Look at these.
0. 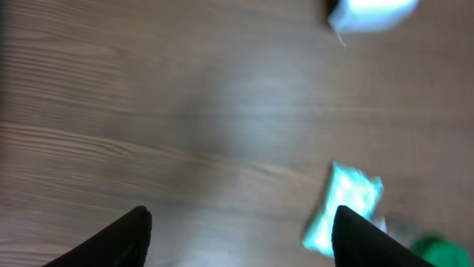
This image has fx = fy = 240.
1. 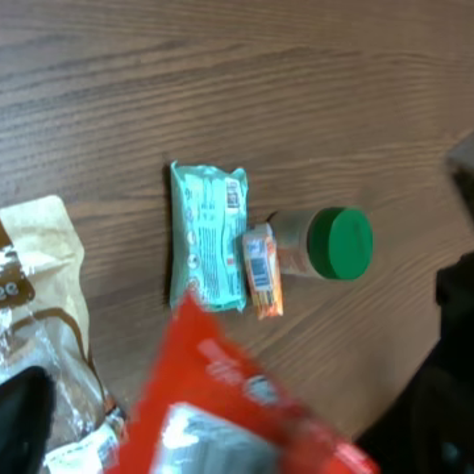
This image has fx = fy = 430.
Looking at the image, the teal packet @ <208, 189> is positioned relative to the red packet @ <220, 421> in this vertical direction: up.
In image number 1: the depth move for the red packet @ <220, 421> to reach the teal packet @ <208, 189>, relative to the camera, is farther
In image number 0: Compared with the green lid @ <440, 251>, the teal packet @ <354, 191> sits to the left in the photo.
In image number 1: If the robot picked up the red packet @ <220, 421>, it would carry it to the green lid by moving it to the right in the frame.
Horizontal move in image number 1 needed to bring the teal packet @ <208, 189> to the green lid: right.
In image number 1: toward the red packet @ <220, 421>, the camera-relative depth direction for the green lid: closer
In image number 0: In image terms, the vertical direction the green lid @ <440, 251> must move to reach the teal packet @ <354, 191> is up.
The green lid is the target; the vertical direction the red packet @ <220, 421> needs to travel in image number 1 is up.
